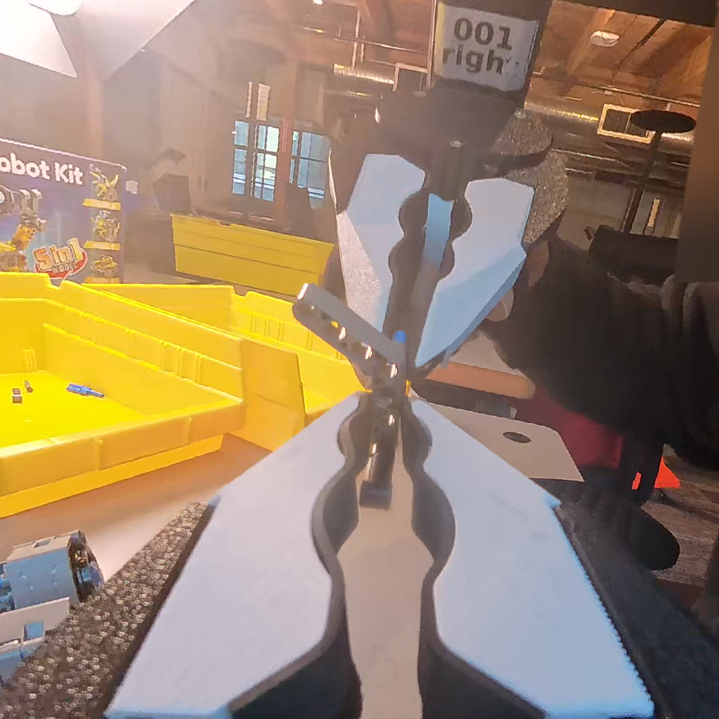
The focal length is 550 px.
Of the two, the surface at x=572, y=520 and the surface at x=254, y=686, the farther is the surface at x=572, y=520.
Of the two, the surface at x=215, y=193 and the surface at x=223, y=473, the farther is the surface at x=215, y=193.
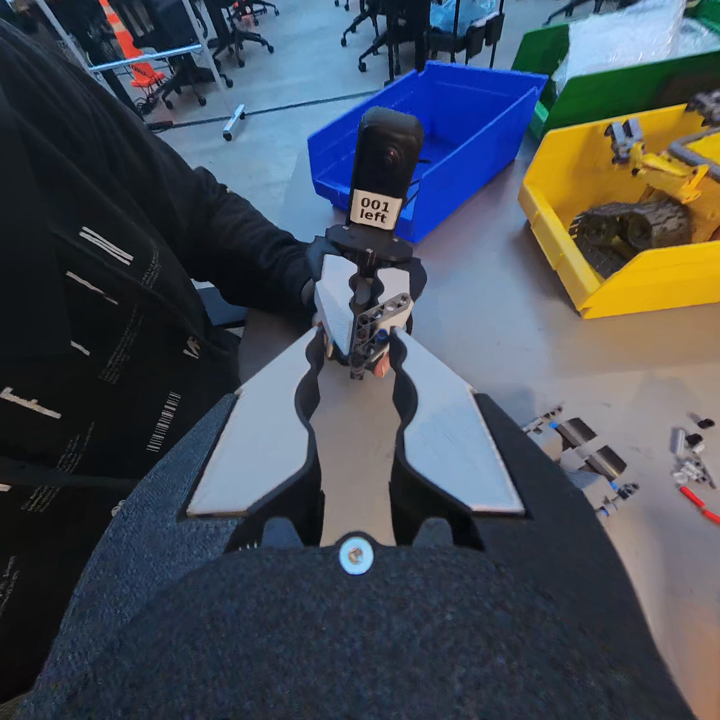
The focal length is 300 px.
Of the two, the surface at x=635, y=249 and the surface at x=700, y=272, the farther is the surface at x=635, y=249.
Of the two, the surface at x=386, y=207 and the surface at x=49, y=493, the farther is the surface at x=386, y=207.
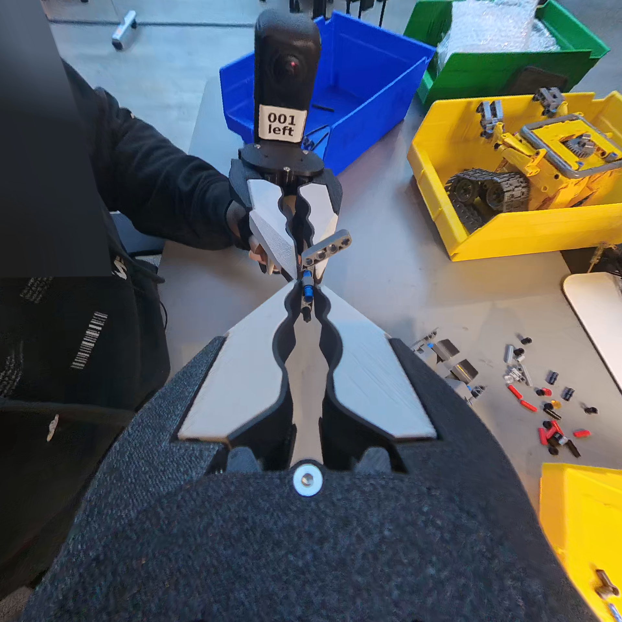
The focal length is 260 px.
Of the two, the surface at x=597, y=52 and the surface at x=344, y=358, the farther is the surface at x=597, y=52.
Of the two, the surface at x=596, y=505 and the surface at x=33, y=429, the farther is the surface at x=596, y=505.
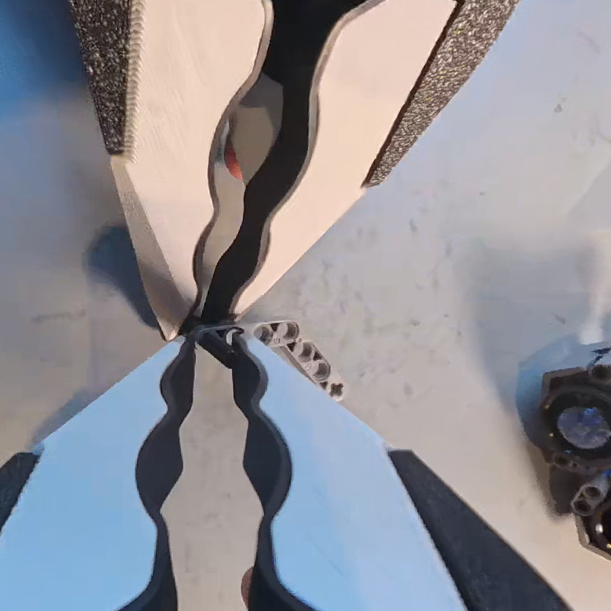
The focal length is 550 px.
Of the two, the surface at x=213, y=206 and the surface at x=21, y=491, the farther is the surface at x=213, y=206.
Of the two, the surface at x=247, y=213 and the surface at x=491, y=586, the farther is the surface at x=247, y=213.
